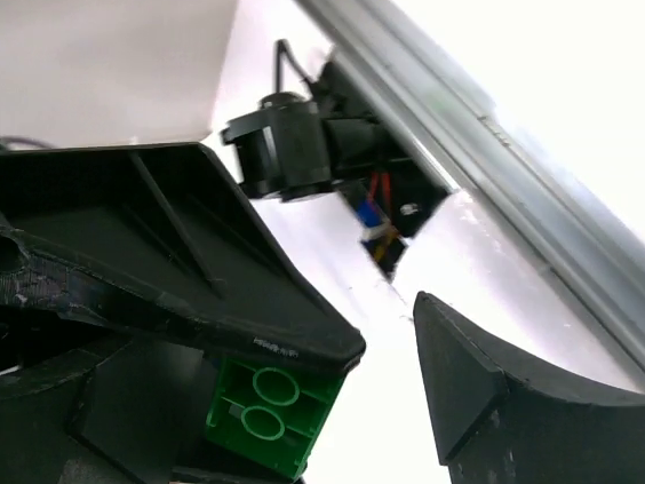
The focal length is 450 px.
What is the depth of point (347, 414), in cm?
61.6
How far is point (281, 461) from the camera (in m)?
0.124
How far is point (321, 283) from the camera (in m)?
0.589
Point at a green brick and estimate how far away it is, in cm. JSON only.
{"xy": [269, 411], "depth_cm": 11.6}
